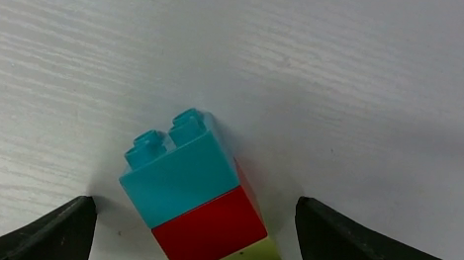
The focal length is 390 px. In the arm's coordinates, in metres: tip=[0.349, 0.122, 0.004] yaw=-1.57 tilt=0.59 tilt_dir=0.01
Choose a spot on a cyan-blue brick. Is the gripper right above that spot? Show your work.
Cyan-blue brick: pixel (180, 169)
Spot straight below the gripper: (193, 205)
Offset right in the picture: about -0.004 m
Offset up in the picture: about 0.024 m
Picture right, in the arm's axes = (cos(yaw), sin(yaw)) = (cos(-1.57), sin(-1.57)) = (0.001, -1.000)
Picture up, in the arm's axes = (-sin(yaw), cos(yaw)) = (1.000, 0.001)
Move = offset right * picture right + offset up * picture up = -0.004 * (0.001, -1.000) + 0.024 * (1.000, 0.001) = (0.024, 0.004) m
New position = tip + move = (0.349, 0.122) + (0.024, 0.004) = (0.373, 0.126) m
Distance to move = sqrt(0.024^2 + 0.004^2) = 0.024 m
Lined up (within 0.02 m)? 0.024 >= 0.02, so no
